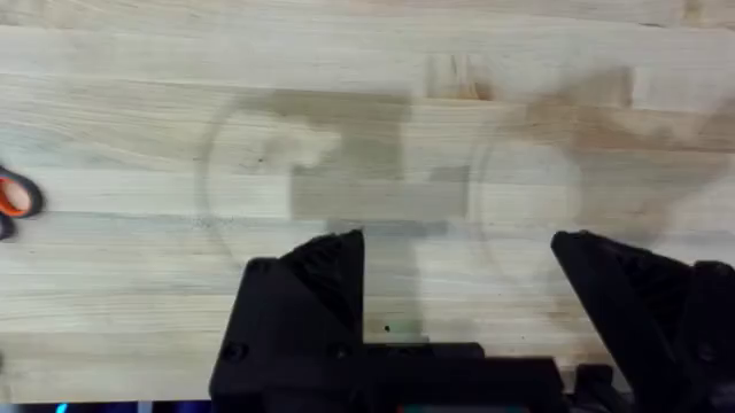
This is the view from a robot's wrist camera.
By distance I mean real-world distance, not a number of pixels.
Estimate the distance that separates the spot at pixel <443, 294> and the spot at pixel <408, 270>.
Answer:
~2.1 in
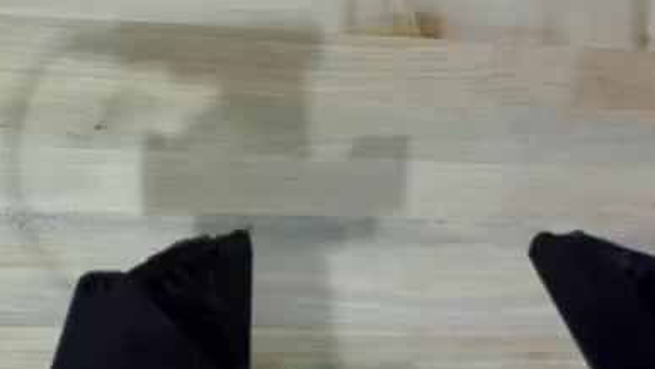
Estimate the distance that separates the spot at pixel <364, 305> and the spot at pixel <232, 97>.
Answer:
~7.6 in
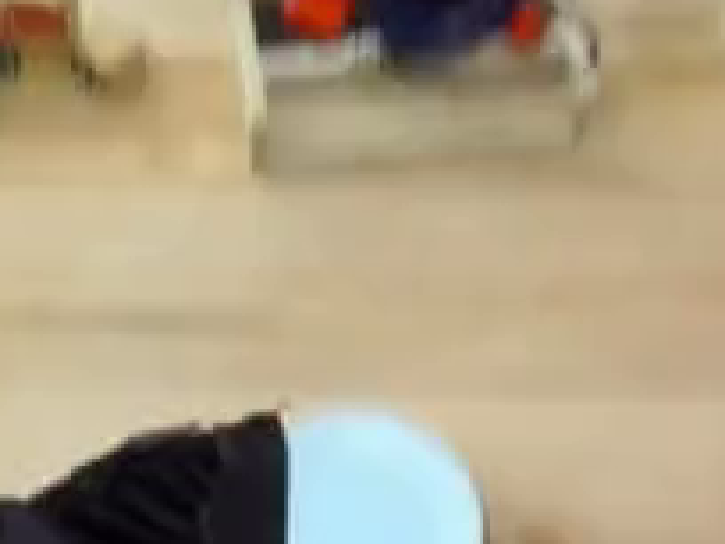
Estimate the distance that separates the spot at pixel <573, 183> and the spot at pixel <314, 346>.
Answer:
~6.9 in
